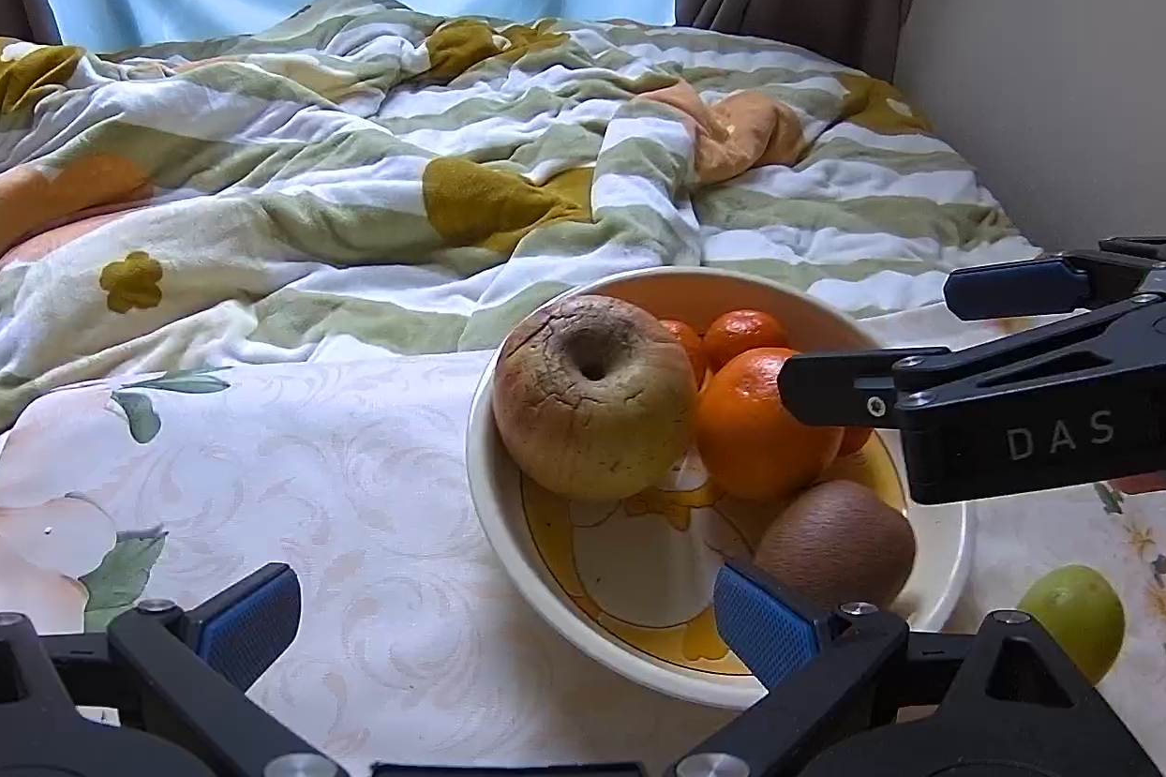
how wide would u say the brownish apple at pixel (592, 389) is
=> 2.6 inches
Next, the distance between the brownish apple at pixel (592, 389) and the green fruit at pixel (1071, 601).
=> 7.8 inches
